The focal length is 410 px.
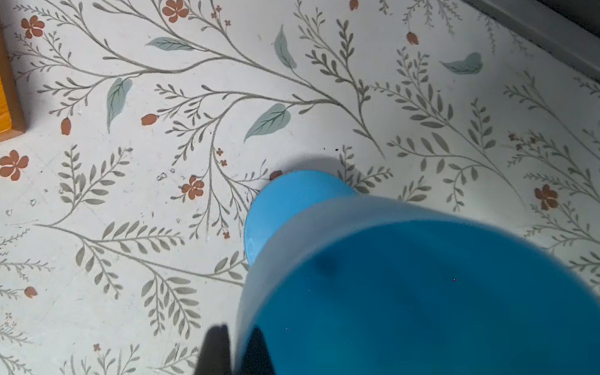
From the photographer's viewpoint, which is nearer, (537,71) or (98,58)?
(98,58)

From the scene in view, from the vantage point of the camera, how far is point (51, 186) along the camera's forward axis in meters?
0.225

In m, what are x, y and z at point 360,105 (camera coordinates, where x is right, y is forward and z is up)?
(0.036, 0.263, 0.050)

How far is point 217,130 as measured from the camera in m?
0.245

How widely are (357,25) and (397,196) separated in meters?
0.104

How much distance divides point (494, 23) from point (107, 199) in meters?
0.270

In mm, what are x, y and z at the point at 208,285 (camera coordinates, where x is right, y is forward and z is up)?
(-55, 244, -52)

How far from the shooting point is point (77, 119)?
228 mm

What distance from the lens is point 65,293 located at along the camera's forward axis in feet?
0.746

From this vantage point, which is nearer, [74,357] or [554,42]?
[74,357]

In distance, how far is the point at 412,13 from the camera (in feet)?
0.886

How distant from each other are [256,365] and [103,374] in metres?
0.190

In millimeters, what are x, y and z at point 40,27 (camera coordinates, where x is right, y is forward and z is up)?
(-162, 224, 93)

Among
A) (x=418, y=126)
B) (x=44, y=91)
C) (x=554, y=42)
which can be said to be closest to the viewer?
(x=44, y=91)

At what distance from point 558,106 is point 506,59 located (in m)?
0.043

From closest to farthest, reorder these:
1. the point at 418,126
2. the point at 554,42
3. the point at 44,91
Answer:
the point at 44,91, the point at 418,126, the point at 554,42

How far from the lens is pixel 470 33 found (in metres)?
0.277

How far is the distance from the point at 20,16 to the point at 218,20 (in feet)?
0.408

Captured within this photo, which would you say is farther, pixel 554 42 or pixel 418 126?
pixel 554 42

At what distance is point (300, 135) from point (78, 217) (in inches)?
5.53

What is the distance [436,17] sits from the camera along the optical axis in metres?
0.273

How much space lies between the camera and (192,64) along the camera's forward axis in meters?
0.242

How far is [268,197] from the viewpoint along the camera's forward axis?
246 mm
